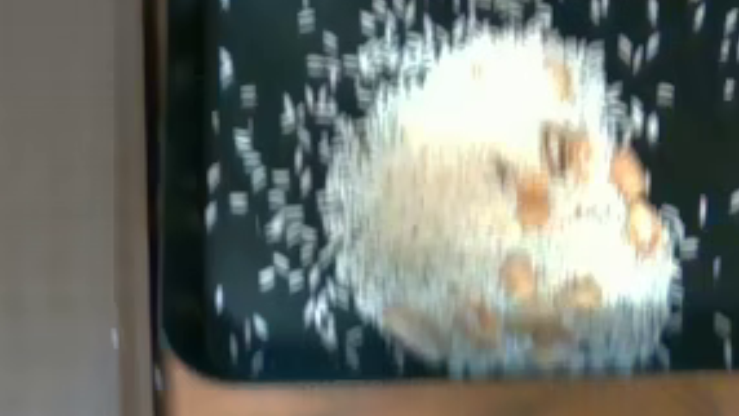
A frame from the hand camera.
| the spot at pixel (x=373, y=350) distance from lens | 11.9 inches. |
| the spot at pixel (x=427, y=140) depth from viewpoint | 12.8 inches. |
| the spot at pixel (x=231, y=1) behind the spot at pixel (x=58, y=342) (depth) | 1.9 inches. |
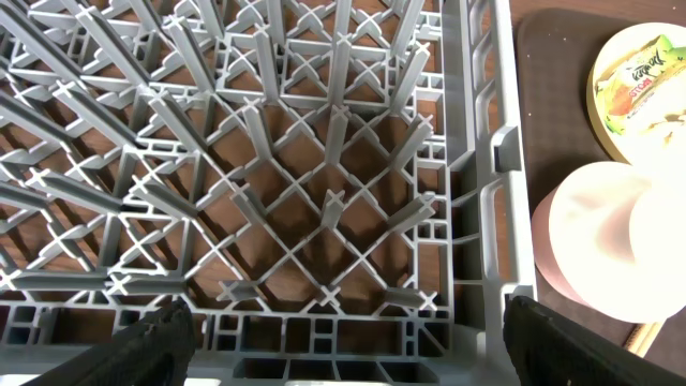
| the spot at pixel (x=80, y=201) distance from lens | 8.6 inches. |
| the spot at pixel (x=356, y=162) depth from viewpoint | 11.7 inches. |
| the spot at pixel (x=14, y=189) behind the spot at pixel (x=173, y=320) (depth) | 5.8 inches. |
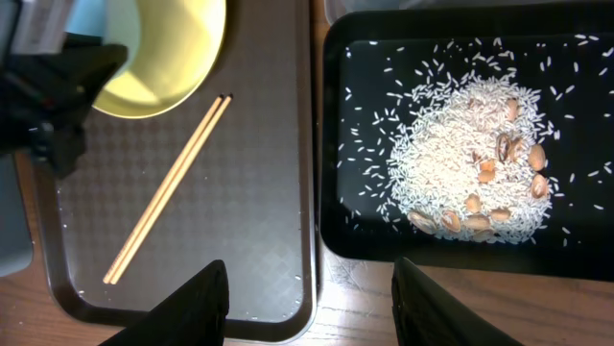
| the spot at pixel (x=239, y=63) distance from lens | 11.1 inches. |
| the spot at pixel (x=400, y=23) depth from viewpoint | 9.2 inches. |
